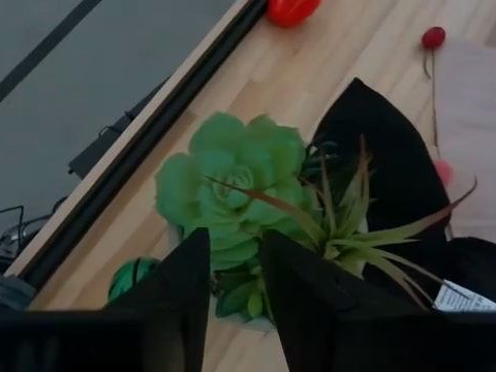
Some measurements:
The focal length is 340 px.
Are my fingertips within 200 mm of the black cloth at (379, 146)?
No

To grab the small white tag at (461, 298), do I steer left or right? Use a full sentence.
With respect to the fingers, the small white tag at (461, 298) is located on the right.

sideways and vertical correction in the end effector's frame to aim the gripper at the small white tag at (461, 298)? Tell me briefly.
Move 19.4 cm to the right and 11.7 cm down.

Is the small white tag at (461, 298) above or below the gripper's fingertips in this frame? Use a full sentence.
In the frame, the small white tag at (461, 298) is below the gripper's fingertips.

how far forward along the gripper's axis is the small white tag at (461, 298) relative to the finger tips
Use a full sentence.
The forward offset of the small white tag at (461, 298) from the gripper's fingertips along the tool axis is 12.3 cm.

